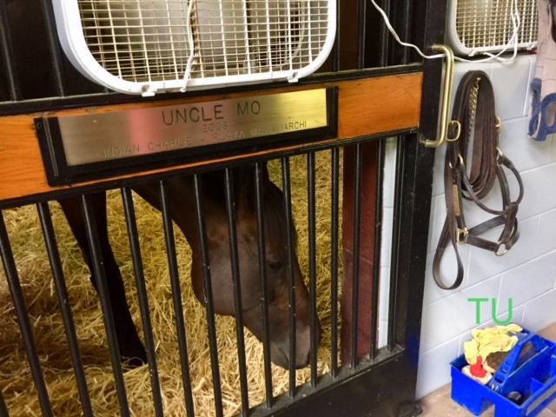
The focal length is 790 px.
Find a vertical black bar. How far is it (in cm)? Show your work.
Position in the image: (237, 291)
Endpoints: (228, 168), (246, 416)
Span in pixels = √((246 − 228)² + (416 − 168)²) = 249 px
True span ≈ 60.2 cm
Depth = focal length × true span / span in pixels = 790 × 60.2 / 249 = 191.0 cm
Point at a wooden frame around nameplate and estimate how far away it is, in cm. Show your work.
Position in the image: (180, 134)
Endpoints: (42, 152), (336, 110)
Span in pixels = √((336 − 42)² + (152 − 110)²) = 297 px
True span ≈ 62.2 cm
Depth = focal length × true span / span in pixels = 790 × 62.2 / 297 = 165.4 cm
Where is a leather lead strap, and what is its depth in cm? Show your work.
Position in the image: (478, 177)
Endpoints: (457, 287), (478, 71)
Span in pixels = √((478 − 457)² + (287 − 71)²) = 217 px
True span ≈ 58.3 cm
Depth = focal length × true span / span in pixels = 790 × 58.3 / 217 = 212.2 cm
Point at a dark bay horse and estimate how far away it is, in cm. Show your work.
Position in the image: (216, 259)
Endpoints: (60, 201), (307, 293)
Span in pixels = √((307 − 60)² + (293 − 201)²) = 264 px
True span ≈ 73.6 cm
Depth = focal length × true span / span in pixels = 790 × 73.6 / 264 = 220.2 cm
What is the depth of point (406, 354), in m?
2.275
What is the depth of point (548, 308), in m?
2.802
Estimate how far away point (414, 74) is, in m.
1.950
